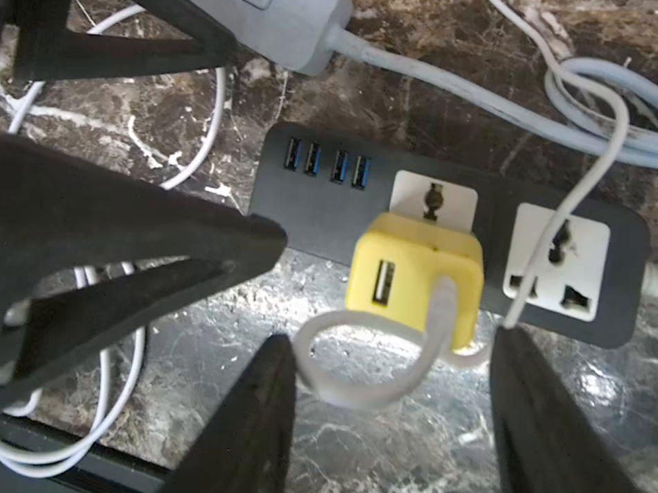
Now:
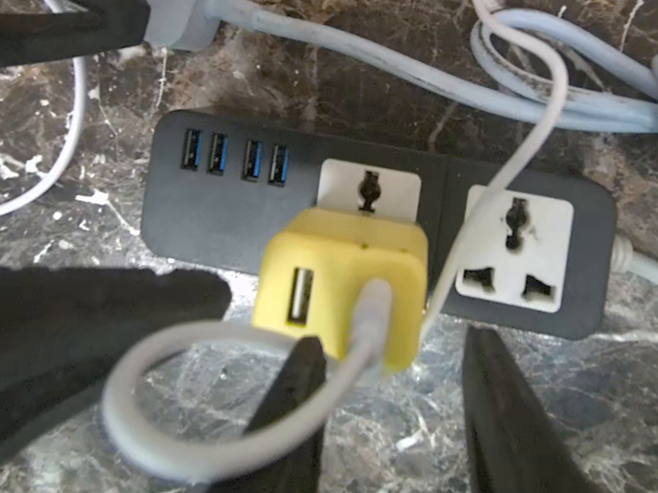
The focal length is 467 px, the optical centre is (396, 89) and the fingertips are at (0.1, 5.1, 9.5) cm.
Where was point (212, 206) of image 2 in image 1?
[306, 203]
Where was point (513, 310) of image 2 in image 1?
[552, 315]
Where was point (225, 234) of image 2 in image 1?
[315, 227]
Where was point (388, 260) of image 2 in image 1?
[454, 262]
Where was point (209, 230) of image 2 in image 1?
[302, 222]
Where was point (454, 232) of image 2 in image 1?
[506, 244]
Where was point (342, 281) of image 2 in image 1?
[419, 275]
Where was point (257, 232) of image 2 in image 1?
[341, 228]
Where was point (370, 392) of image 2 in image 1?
[437, 386]
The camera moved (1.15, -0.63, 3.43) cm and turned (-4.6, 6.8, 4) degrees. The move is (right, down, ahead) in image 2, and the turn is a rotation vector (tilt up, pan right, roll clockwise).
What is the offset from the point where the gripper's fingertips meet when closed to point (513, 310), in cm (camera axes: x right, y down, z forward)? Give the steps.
In image 1: (552, 315)
Lens distortion: small
Without the rotation = (552, 315) rotated by (4.6, -6.8, -4) degrees = (501, 255)
Shift in y = 255 - 310 = -55 px
Pixels from centre = 255 - 89 = 166 px
Depth = (focal length · move down - pixels from centre · move ahead) / shift = (467 · (-0.63) - 166 · 3.43) / (-55) = (-294.21 - 569.38) / (-55) = -863.59 / (-55) = 15.7 cm
Right of the camera ≈ 3.9 cm
Down from the camera ≈ 6.9 cm
From the fingertips = (right, down, depth) - fingertips = (3.9, 6.9, 15.7) - (0.1, 5.1, 9.5) = (3.8, 1.8, 6.2) cm
Between the fingers? no
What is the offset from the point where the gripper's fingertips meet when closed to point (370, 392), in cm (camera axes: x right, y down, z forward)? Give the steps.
In image 1: (437, 386)
Lens distortion: small
Without the rotation = (437, 386) rotated by (4.6, -6.8, -4) degrees = (399, 333)
Shift in y = 333 - 392 = -59 px
Pixels from centre = 333 - 89 = 244 px
Depth = (focal length · move down - pixels from centre · move ahead) / shift = (467 · (-0.63) - 244 · 3.43) / (-59) = (-294.21 - 836.92) / (-59) = -1131.13 / (-59) = 19.2 cm
Right of the camera ≈ -1.1 cm
Down from the camera ≈ 11.6 cm
From the fingertips = (right, down, depth) - fingertips = (-1.1, 11.6, 19.2) - (0.1, 5.1, 9.5) = (-1.2, 6.5, 9.7) cm
Between the fingers? no
